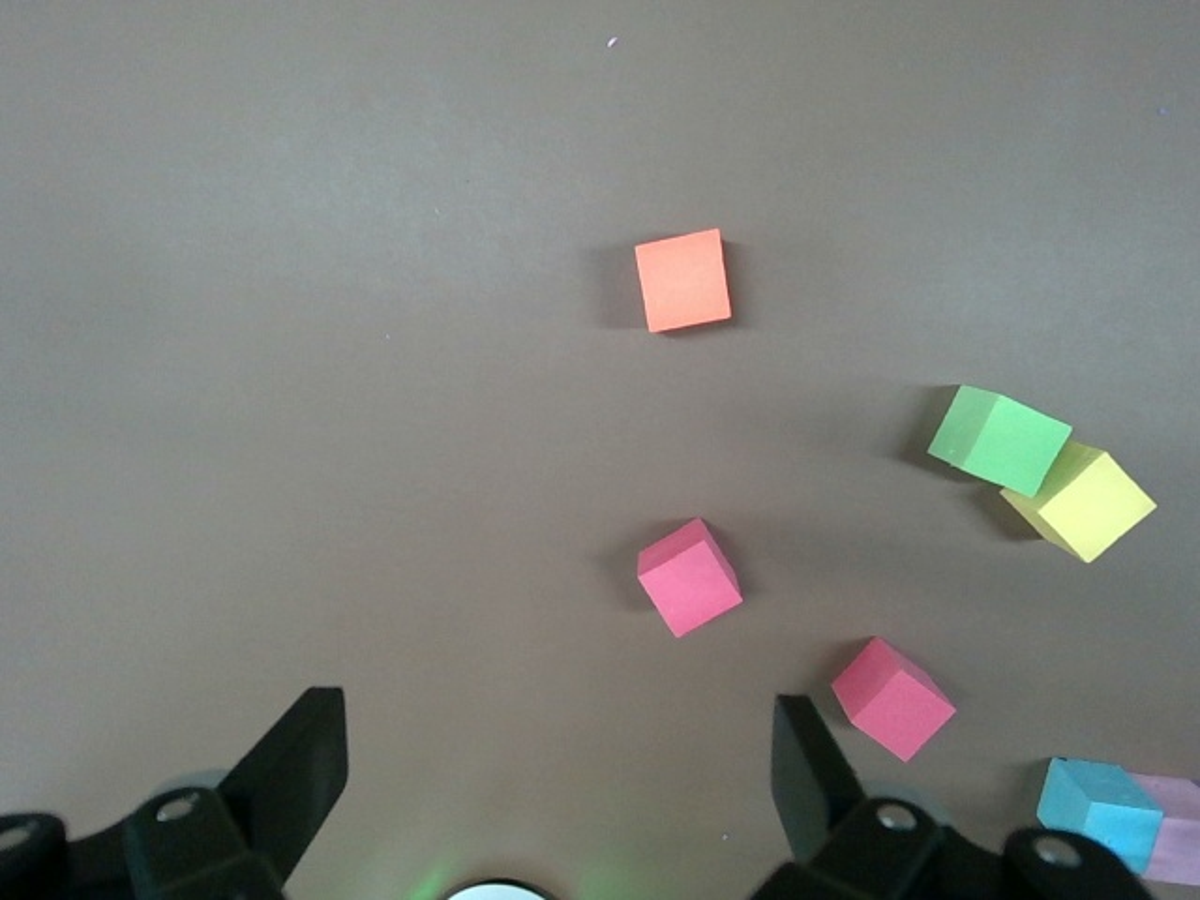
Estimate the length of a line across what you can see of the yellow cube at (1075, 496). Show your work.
Actual span ≈ 6.8 cm
Opposite edges: (1050, 469), (1114, 539)
Span in the image = sqrt((1114 - 1050)^2 + (539 - 469)^2) = 95 px
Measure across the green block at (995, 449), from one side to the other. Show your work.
Actual span ≈ 5.9 cm
Opposite edges: (983, 477), (1016, 402)
Span in the image = sqrt((1016 - 983)^2 + (477 - 402)^2) = 82 px
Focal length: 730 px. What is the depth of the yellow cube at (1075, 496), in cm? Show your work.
Depth = focal length * actual span / span in the image = 730 * 6.8 / 95 = 52.3 cm
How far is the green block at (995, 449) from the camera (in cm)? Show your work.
Depth = focal length * actual span / span in the image = 730 * 5.9 / 82 = 52.5 cm
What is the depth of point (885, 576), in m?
0.614
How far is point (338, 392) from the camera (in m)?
0.602
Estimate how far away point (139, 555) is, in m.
0.643
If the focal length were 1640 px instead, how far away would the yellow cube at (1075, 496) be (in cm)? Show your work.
Depth = focal length * actual span / span in the image = 1640 * 6.8 / 95 = 117.4 cm
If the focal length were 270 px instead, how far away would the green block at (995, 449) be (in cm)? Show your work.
Depth = focal length * actual span / span in the image = 270 * 5.9 / 82 = 19.4 cm
